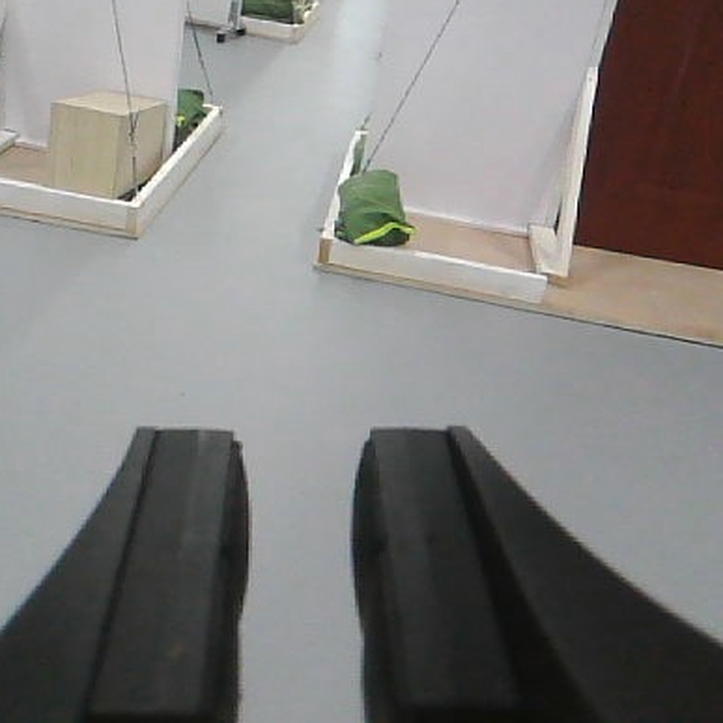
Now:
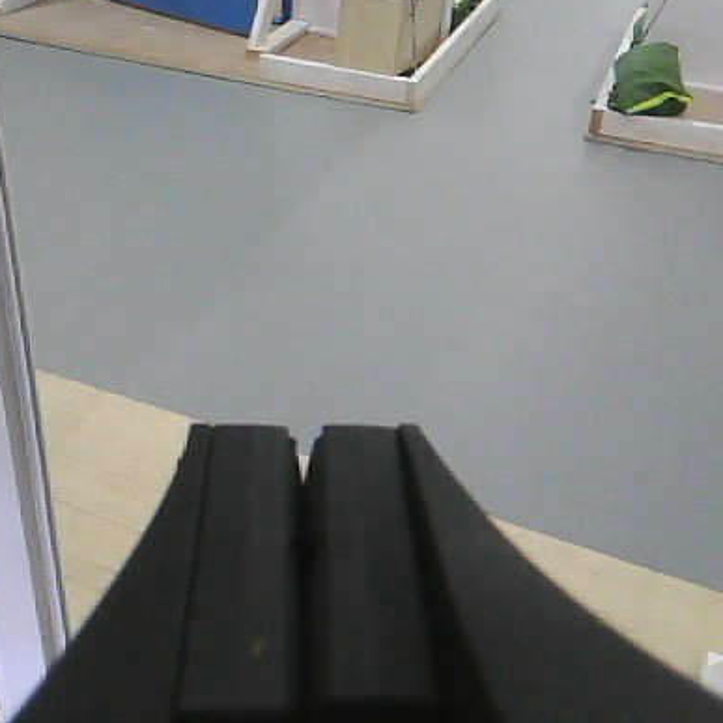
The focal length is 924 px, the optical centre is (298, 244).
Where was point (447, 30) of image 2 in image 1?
[169, 149]
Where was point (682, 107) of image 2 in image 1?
[406, 237]
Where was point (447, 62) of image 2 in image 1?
[170, 183]
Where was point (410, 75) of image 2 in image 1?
[130, 199]
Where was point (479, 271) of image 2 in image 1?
hidden
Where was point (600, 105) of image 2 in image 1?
[328, 234]
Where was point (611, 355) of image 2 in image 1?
hidden
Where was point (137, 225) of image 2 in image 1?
out of view
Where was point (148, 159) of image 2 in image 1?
out of view
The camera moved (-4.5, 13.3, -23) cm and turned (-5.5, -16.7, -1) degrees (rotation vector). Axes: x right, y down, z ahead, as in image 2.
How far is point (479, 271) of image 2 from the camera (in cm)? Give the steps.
Same point in image 1: hidden, so can't triangulate
Estimated depth ≈ 199.6 cm
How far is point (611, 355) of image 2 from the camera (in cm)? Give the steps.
Same point in image 1: hidden, so can't triangulate
Estimated depth ≈ 175.5 cm
